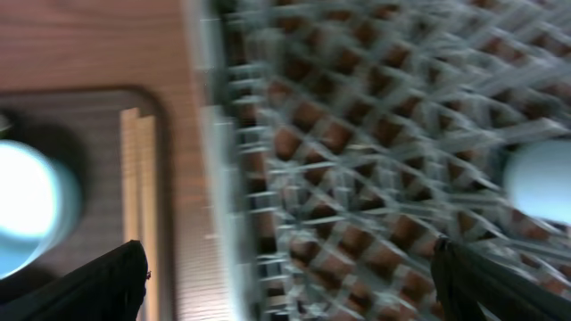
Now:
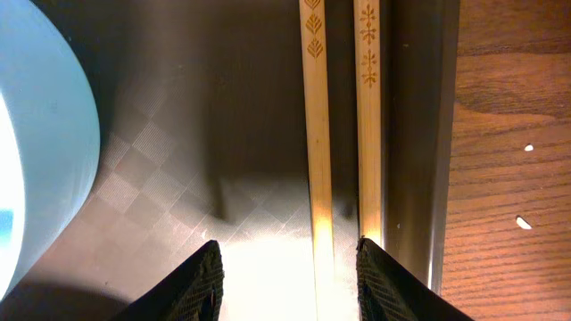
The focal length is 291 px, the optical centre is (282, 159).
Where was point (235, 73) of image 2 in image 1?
[109, 181]
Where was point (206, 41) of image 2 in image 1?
[100, 171]
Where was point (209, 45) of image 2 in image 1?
[101, 172]
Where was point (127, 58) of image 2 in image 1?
[73, 175]
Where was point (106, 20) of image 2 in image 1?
[69, 164]
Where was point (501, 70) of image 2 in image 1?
[196, 180]
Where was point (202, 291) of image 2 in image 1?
on the gripper
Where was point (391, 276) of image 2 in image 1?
on the gripper
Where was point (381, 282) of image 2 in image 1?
on the gripper
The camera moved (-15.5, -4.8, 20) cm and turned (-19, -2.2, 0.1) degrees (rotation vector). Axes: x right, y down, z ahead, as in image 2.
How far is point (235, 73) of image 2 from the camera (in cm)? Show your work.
In image 1: (109, 181)
Lens distortion: small
With the camera's turn undone = (109, 181) rotated by (19, 2.2, -0.1) degrees = (119, 84)
Disparity in x = 119 - 235 = -116 px
Pixels from centre = 119 - 282 = -163 px
Depth = (focal length * move right - pixels from centre * move ahead) / disparity = (291 * (-15.5) - (-163) * 20) / (-116) = (-4510.5 - (-3260)) / (-116) = -1250.5 / (-116) = 10.8 cm
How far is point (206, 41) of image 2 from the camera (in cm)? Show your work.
In image 1: (100, 171)
Lens distortion: small
With the camera's turn undone = (100, 171) rotated by (19, 2.2, -0.1) degrees = (108, 73)
Disparity in x = 108 - 206 = -98 px
Pixels from centre = 108 - 282 = -174 px
Depth = (focal length * move right - pixels from centre * move ahead) / disparity = (291 * (-15.5) - (-174) * 20) / (-98) = (-4510.5 - (-3480)) / (-98) = -1030.5 / (-98) = 10.5 cm
